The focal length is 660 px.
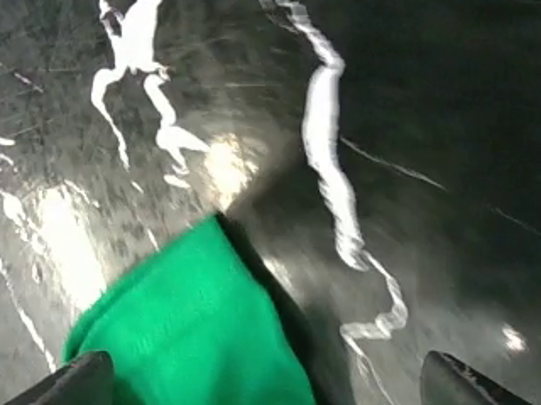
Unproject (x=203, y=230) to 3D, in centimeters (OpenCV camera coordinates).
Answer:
(-1.7, 0.7, 17.2)

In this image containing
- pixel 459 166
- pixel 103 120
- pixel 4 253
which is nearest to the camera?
pixel 459 166

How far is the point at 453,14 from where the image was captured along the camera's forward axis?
14.2 cm

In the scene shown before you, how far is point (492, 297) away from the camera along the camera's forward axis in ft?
0.521

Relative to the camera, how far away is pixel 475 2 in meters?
0.141

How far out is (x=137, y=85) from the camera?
0.547 ft

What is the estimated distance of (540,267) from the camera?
15.4cm

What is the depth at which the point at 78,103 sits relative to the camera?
0.173 metres

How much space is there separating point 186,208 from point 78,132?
34 mm

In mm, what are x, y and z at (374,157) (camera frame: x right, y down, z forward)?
(24, -10, 156)

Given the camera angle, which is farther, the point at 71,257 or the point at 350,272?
the point at 71,257

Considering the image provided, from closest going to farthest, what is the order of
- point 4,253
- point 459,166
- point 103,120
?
point 459,166 < point 103,120 < point 4,253

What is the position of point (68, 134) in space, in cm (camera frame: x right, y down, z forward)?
(-5.3, -1.8, 17.6)

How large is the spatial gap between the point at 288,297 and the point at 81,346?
0.060m

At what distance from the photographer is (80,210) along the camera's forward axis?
183mm

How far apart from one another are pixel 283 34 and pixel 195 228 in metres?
0.054

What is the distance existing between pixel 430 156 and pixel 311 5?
42mm

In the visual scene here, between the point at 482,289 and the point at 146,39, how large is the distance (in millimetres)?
100

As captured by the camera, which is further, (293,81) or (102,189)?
(102,189)

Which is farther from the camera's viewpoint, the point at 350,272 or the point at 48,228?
the point at 48,228

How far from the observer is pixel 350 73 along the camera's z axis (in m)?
0.152

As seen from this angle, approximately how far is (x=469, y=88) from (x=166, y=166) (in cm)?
7.5

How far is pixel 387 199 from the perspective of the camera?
0.158 metres
